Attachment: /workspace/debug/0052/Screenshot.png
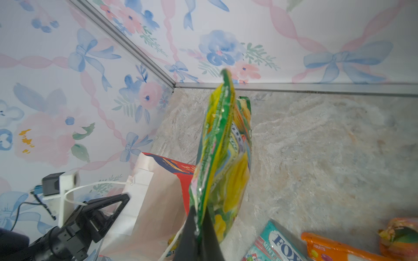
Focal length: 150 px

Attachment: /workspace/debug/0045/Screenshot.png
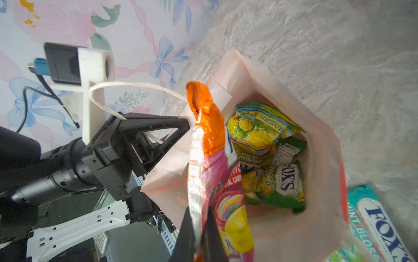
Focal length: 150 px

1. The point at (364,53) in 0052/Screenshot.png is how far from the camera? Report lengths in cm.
31.4 centimetres
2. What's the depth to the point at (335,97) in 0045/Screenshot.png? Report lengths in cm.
30.8 centimetres
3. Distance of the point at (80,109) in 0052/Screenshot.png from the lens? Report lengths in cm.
56.2 centimetres
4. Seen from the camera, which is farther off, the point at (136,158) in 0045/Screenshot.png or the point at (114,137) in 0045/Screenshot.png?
the point at (136,158) in 0045/Screenshot.png
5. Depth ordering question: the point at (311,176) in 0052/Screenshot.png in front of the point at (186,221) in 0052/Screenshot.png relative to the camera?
no
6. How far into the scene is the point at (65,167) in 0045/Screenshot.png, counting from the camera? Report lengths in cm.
16.1 centimetres
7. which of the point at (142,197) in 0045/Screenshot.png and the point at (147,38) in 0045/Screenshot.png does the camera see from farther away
the point at (147,38) in 0045/Screenshot.png
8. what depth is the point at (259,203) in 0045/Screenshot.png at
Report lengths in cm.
22.4 centimetres
